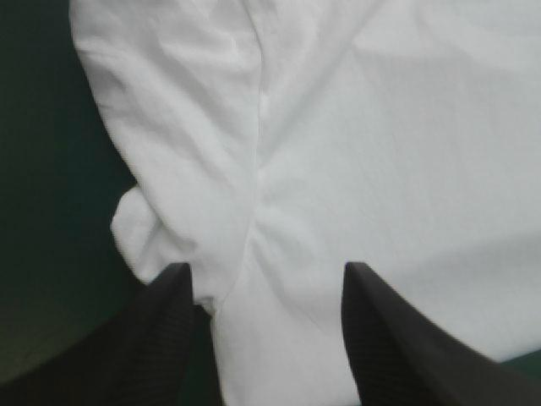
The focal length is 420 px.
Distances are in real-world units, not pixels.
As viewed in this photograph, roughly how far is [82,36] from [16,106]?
0.05m

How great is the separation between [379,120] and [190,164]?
0.11 metres

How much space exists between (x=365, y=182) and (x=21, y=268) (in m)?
0.19

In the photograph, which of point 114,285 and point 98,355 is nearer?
point 98,355

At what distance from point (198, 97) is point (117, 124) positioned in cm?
4.4

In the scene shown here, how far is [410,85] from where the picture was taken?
0.25 m

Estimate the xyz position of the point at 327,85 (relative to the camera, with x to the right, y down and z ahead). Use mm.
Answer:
(35, -56, 244)

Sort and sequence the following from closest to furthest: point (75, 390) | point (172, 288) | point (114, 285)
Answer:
point (75, 390), point (172, 288), point (114, 285)

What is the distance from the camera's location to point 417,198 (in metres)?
0.24

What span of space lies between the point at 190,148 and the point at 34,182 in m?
0.09

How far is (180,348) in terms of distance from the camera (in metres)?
0.10

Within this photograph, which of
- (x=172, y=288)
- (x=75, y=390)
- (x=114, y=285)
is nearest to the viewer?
(x=75, y=390)

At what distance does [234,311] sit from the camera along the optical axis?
0.21 meters

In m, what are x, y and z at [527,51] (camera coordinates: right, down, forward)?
(0.164, -0.083, 0.266)

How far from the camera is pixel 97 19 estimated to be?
0.22m

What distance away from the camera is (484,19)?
26.7cm

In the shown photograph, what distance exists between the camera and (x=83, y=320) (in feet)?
0.70

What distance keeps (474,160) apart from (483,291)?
2.96 inches

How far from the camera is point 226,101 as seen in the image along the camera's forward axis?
0.22 m

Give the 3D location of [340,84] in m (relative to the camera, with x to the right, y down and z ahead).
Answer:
(0.043, -0.058, 0.246)

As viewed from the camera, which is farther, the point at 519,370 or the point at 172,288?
the point at 519,370

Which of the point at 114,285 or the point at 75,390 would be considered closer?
the point at 75,390

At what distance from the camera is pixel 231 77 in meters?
0.23
